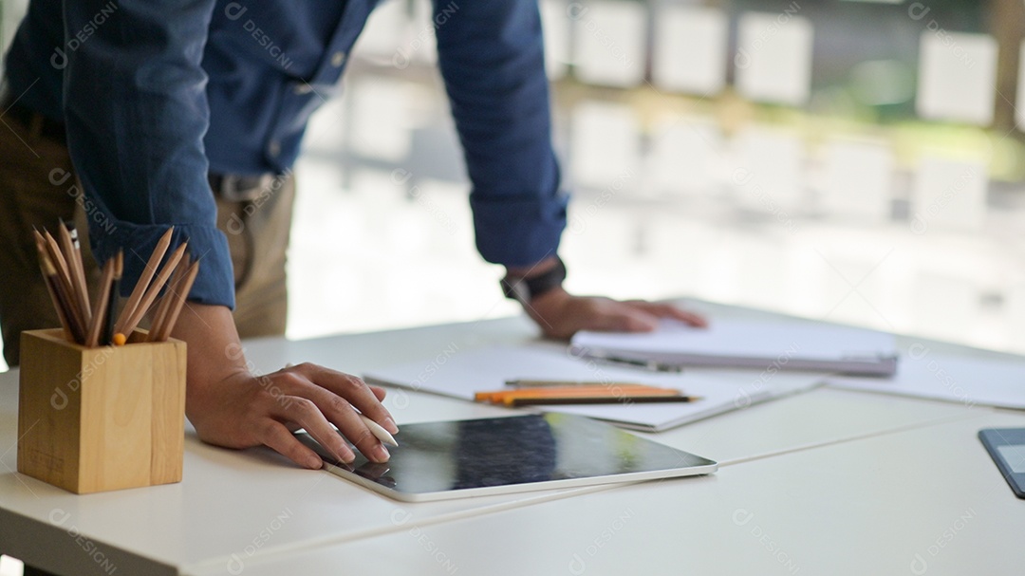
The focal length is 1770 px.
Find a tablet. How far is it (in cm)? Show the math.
Location: (512, 459)
Endpoints: (324, 465), (715, 462)
Apparent size = sqrt((715 - 324)^2 + (465 - 462)^2) = 391 px
Actual size: about 26.9 cm
Distance from the camera = focal length * actual size / apparent size = 1770 * 26.9 / 391 = 121.8 cm
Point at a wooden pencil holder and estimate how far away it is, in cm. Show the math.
Location: (102, 413)
Endpoints: (20, 403), (183, 421)
Apparent size = sqrt((183 - 20)^2 + (421 - 403)^2) = 164 px
Actual size: about 10.4 cm
Distance from the camera = focal length * actual size / apparent size = 1770 * 10.4 / 164 = 112.2 cm
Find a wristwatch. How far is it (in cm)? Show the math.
Location: (533, 283)
Endpoints: (504, 293), (565, 271)
Apparent size = sqrt((565 - 504)^2 + (293 - 271)^2) = 65 px
Actual size: about 6.4 cm
Distance from the camera = focal length * actual size / apparent size = 1770 * 6.4 / 65 = 174.3 cm
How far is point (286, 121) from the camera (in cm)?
167.2
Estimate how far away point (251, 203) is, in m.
1.71
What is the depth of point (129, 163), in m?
1.28
